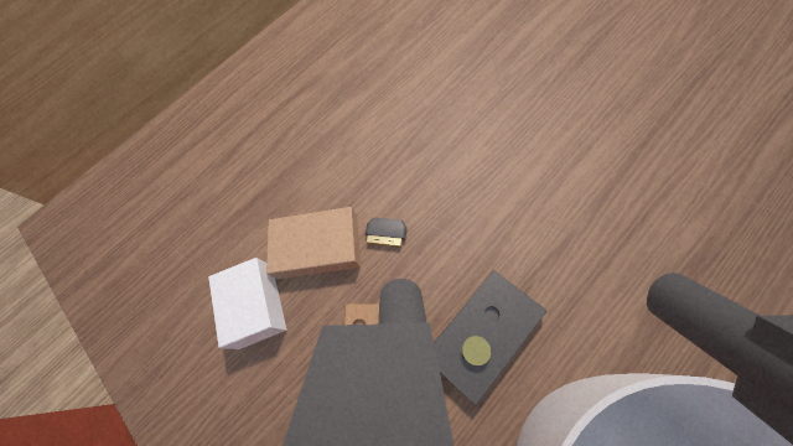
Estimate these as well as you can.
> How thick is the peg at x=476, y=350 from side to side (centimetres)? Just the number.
2
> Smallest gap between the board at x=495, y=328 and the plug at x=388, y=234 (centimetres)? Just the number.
8
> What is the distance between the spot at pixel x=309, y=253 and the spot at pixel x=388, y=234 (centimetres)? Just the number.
7
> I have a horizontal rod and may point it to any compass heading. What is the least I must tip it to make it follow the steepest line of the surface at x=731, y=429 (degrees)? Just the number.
86
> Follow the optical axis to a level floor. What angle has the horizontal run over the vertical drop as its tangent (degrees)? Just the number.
23
